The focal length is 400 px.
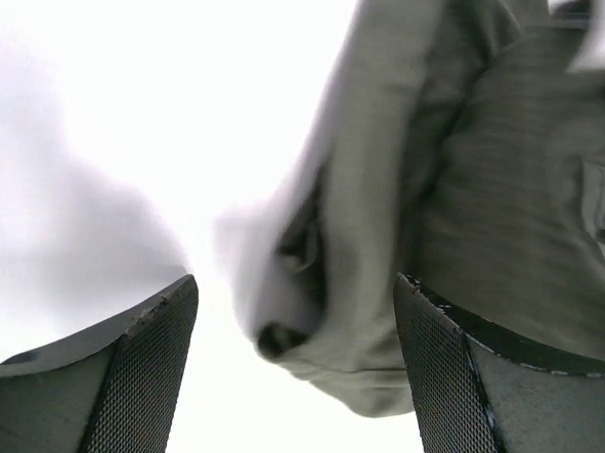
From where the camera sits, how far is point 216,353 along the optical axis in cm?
16.5

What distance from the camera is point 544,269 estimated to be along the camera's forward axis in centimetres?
16.9

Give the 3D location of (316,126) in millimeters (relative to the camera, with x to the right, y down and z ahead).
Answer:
(6, -45, 180)

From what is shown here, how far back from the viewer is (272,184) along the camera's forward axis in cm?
17.0

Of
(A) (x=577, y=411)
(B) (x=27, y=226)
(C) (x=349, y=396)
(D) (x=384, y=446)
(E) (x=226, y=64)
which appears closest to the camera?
(A) (x=577, y=411)

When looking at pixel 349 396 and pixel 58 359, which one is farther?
pixel 349 396

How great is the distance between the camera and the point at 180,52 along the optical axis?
13.9 centimetres

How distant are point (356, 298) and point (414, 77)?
0.355 ft

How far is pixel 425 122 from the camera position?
20.1 cm

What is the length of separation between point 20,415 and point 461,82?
0.22 meters

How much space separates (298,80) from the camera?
17.1 cm

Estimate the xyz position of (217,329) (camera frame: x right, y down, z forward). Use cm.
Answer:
(-3.5, 4.2, 16.3)

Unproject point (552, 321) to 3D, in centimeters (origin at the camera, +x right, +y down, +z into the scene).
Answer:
(10.1, 3.8, 16.4)

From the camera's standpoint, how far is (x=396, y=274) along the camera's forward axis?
188mm

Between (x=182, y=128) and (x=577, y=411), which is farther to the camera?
(x=182, y=128)

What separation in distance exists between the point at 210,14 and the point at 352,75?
0.219 feet

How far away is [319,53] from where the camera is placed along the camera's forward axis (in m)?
0.18

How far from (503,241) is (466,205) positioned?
0.02 meters

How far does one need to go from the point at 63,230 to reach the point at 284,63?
4.07 inches

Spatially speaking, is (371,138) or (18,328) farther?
(371,138)

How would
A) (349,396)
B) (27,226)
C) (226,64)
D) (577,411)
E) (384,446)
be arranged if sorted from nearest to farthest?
(577,411) → (27,226) → (226,64) → (349,396) → (384,446)

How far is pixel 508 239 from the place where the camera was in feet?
0.57

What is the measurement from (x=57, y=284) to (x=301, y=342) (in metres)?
0.10
